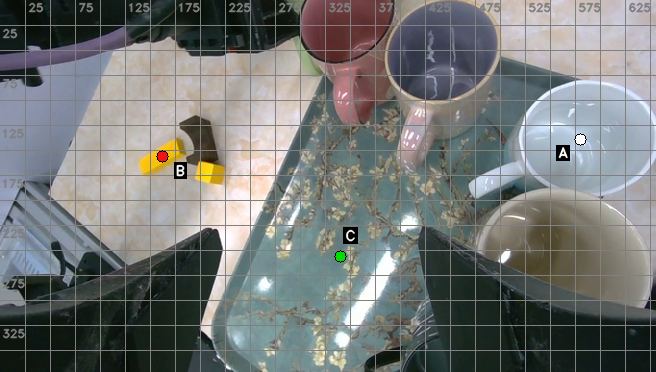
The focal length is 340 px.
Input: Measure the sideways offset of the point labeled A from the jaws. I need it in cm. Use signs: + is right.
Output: 24.4
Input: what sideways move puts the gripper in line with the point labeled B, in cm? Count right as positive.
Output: -23.3
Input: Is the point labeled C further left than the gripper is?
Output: no
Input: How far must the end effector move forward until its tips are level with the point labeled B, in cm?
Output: 26.3
